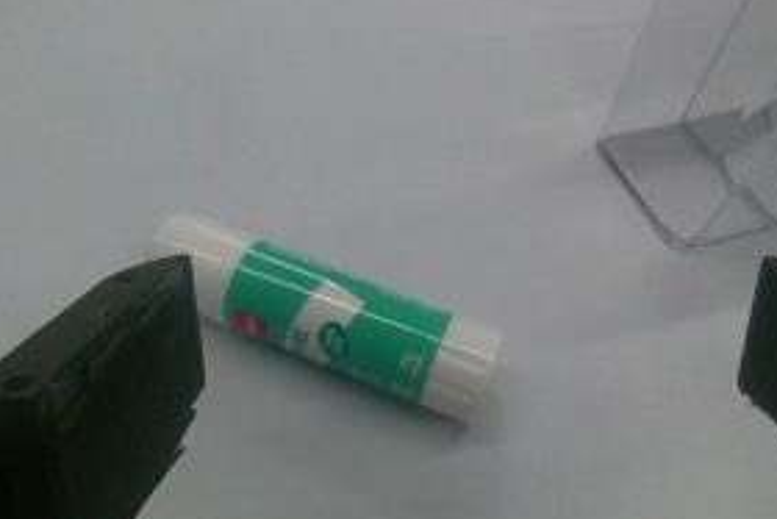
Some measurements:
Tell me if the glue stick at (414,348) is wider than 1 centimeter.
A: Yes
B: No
A
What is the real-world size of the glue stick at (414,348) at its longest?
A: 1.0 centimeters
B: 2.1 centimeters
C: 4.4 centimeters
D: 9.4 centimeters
D
